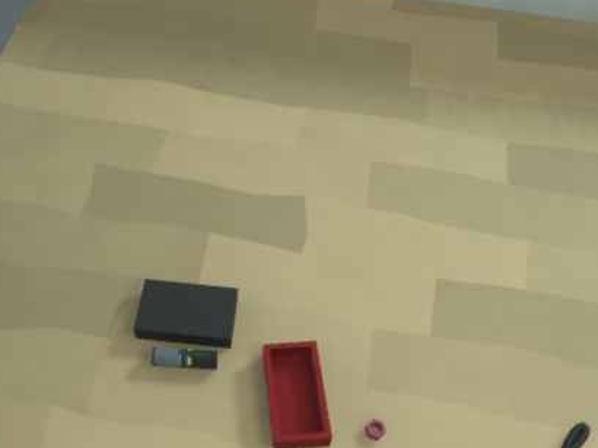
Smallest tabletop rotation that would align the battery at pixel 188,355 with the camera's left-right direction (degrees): 1
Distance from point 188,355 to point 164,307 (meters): 0.047
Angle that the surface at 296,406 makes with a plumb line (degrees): 90
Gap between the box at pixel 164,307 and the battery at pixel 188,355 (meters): 0.008
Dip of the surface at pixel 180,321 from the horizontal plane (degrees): 0
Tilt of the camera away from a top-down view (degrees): 39
